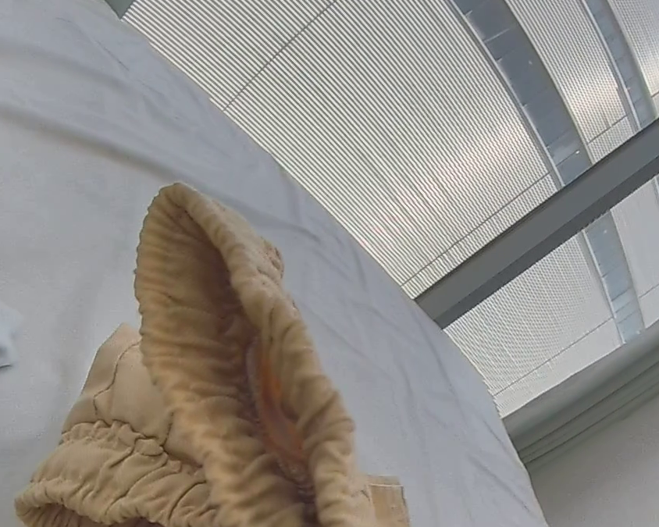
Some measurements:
[INFO] the surface at column 143, row 132 z distance from camera: 1.7 feet.
[INFO] depth to the surface at column 579, row 497: 4.8 feet.
[INFO] the surface at column 508, row 97 depth value: 4.0 feet.
